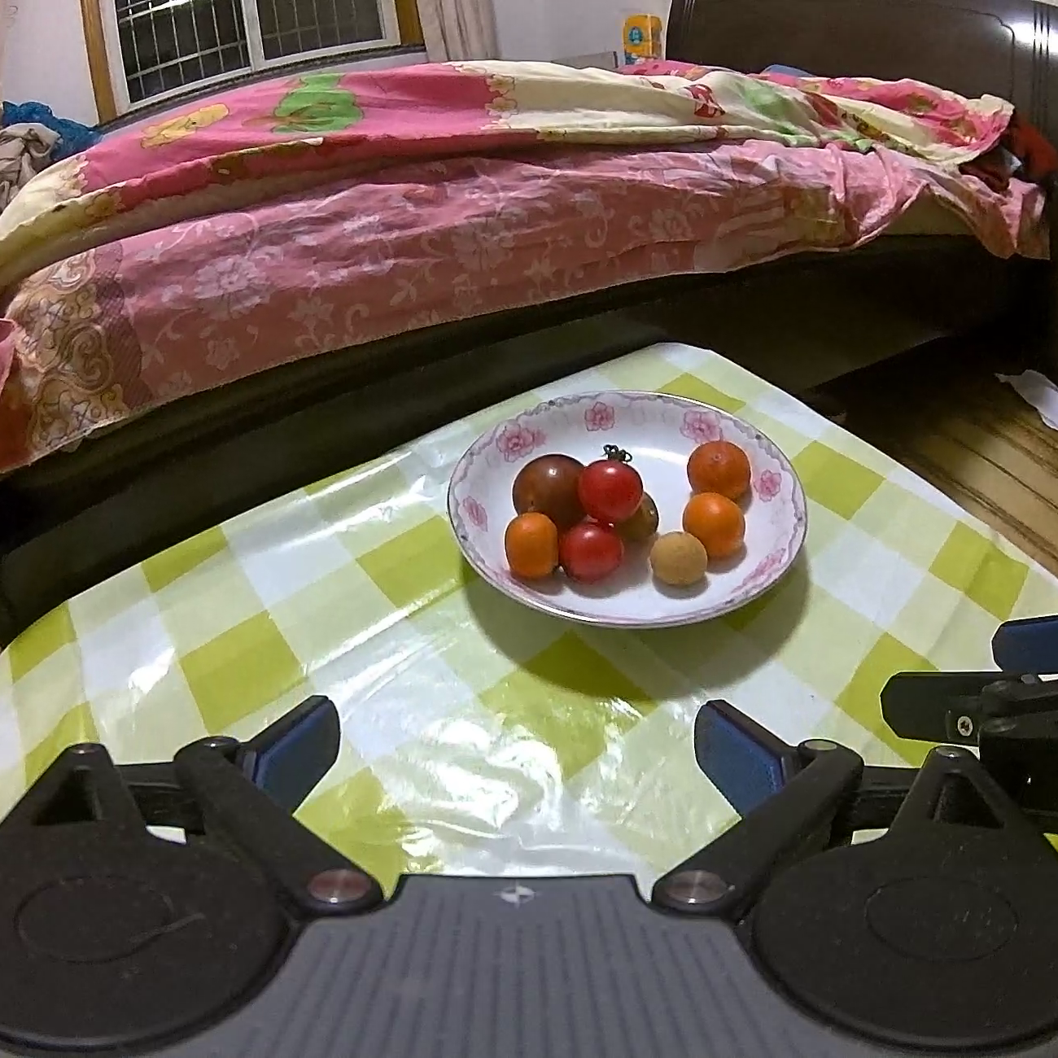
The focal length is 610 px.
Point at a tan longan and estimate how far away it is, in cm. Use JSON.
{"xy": [679, 558], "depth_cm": 27.1}
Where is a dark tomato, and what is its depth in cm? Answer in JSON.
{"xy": [544, 485], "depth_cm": 28.9}
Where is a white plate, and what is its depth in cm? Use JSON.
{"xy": [654, 444], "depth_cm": 35.2}
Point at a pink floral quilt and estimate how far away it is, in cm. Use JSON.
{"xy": [430, 212], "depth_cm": 33.7}
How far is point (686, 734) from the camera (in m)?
0.23
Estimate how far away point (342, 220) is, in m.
0.32
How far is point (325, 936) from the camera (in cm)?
5.1
